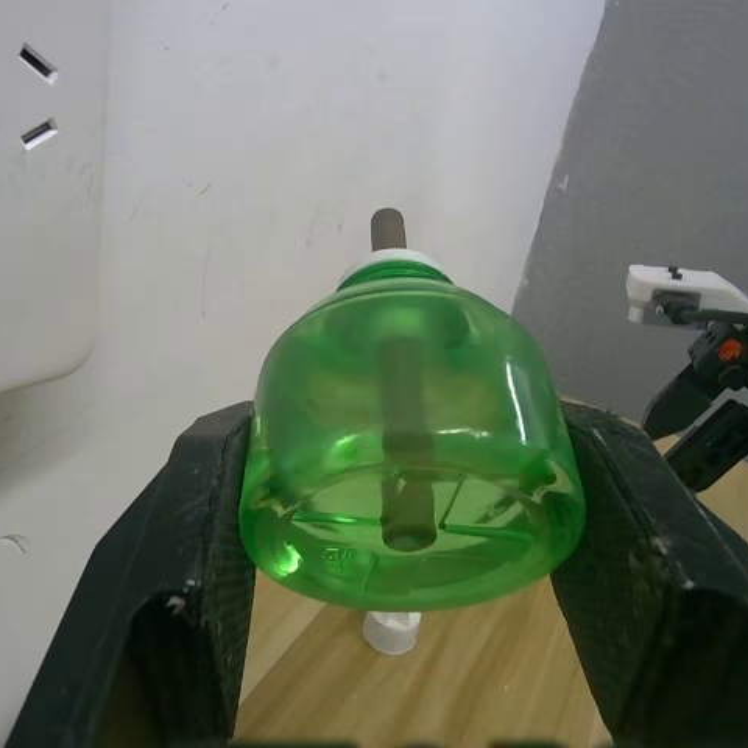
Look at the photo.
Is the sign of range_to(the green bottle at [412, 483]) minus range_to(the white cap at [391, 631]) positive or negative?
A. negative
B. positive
A
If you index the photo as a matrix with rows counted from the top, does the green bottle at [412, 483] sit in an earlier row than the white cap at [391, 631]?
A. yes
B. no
A
